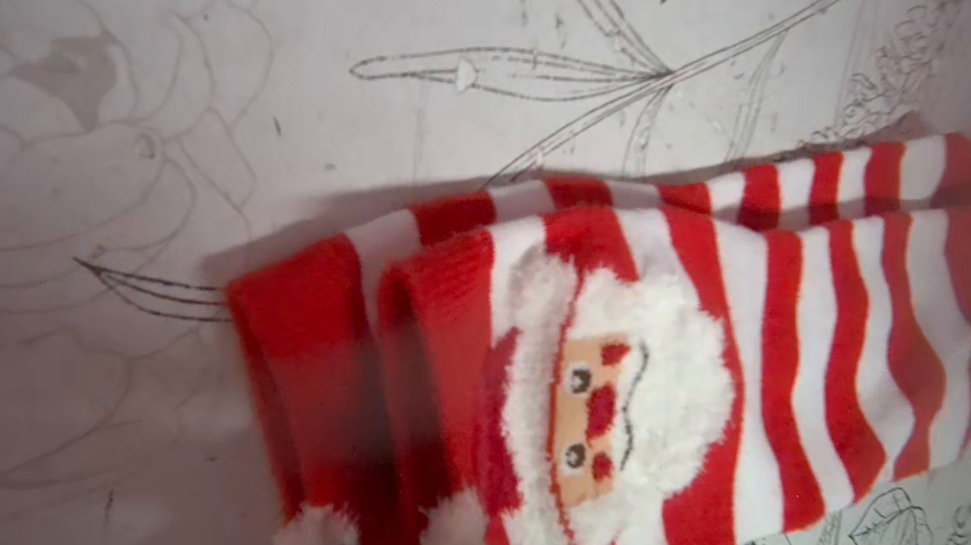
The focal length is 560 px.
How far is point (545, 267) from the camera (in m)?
0.110
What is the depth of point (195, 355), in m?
0.100
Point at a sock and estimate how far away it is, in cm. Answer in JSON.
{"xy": [645, 373], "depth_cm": 12.3}
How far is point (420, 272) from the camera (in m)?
0.097
